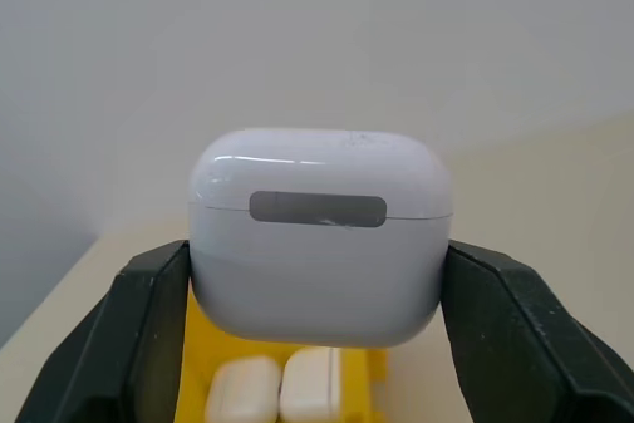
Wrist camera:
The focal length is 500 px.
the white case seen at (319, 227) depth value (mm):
88
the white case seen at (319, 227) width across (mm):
47
